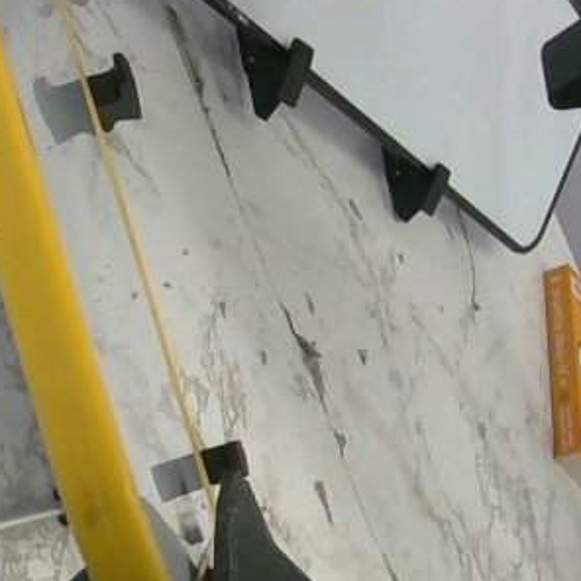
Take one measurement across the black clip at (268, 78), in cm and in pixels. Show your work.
Physical span ≈ 3.5 cm
Edge pixels: (261, 118), (275, 45)
Span in the image = √((275 - 261)² + (118 - 45)²) = 74 px
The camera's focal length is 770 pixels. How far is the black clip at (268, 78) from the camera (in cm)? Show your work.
Distance from the camera = focal length × physical span / span in the image = 770 × 3.5 / 74 = 36.4 cm
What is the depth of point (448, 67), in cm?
46.3
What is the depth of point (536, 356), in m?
0.604
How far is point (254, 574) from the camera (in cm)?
9.7
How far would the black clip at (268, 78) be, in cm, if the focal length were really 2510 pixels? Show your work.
Distance from the camera = focal length × physical span / span in the image = 2510 × 3.5 / 74 = 118.7 cm
